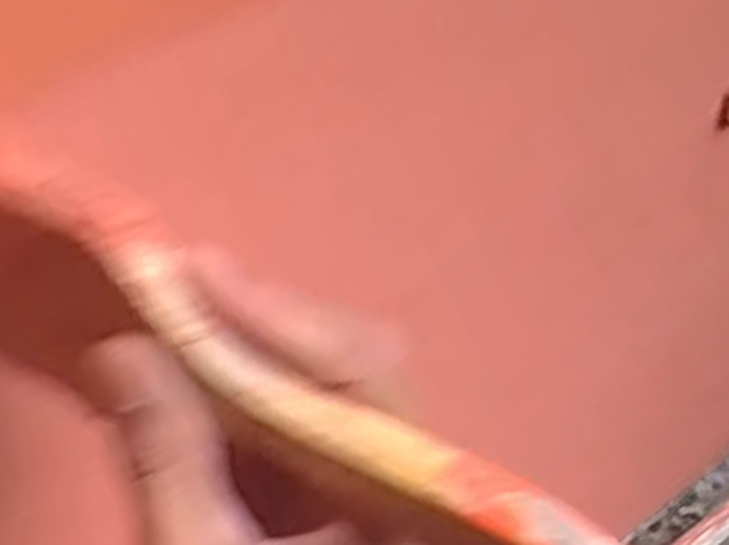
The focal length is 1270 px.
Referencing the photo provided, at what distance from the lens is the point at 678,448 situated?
1377 mm

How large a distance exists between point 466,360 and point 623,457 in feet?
0.658

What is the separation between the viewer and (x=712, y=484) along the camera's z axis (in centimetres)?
101.9

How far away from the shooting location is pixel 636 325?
4.131ft

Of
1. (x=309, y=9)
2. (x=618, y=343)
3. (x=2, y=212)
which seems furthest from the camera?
(x=618, y=343)

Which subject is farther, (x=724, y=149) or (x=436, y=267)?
(x=436, y=267)

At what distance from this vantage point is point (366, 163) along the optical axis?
1274mm

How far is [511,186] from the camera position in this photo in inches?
46.75

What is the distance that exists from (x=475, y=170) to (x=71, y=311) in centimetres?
95.5

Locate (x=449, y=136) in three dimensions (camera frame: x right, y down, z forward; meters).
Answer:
(0.078, -0.125, 1.189)

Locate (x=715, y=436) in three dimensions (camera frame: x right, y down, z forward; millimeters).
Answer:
(365, 171, 1340)

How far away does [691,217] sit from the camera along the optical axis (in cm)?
112.3

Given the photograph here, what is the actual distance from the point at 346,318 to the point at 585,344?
0.268 m

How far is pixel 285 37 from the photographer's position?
1.212m

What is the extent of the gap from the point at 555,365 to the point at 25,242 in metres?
1.116

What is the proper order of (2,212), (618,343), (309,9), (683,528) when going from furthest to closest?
(618,343) → (309,9) → (683,528) → (2,212)

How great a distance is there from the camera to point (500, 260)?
4.164 feet

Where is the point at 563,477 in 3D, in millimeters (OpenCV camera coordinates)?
(224, 230, 1436)

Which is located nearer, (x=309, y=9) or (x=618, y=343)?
(x=309, y=9)

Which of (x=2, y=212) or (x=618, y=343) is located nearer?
(x=2, y=212)

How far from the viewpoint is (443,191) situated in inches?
48.92

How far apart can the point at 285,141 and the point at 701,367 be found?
1.561 feet

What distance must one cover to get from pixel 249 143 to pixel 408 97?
22.8cm
